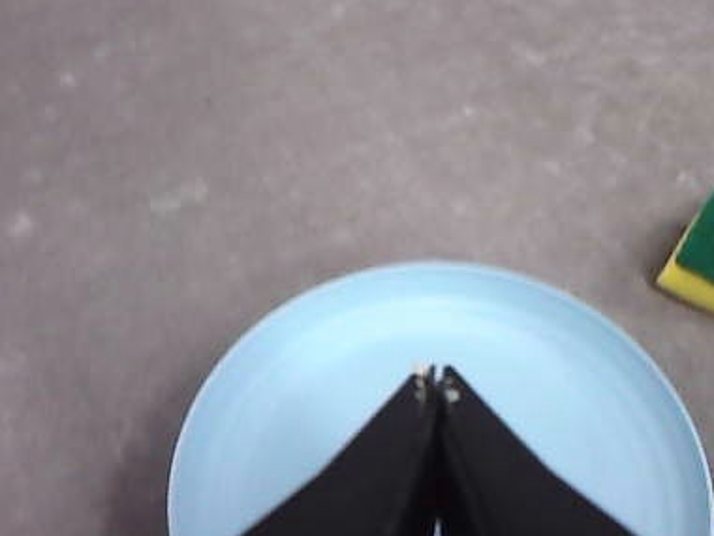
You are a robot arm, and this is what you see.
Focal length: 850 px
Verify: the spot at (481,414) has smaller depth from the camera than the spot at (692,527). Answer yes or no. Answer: yes
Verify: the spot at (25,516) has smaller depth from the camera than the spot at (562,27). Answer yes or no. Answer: yes
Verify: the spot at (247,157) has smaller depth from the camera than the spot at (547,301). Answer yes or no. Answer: no
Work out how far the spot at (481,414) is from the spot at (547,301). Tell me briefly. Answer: The spot at (481,414) and the spot at (547,301) are 28.0 cm apart.
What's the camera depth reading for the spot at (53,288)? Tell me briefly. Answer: Seen from the camera, the spot at (53,288) lies at a depth of 42.3 cm.
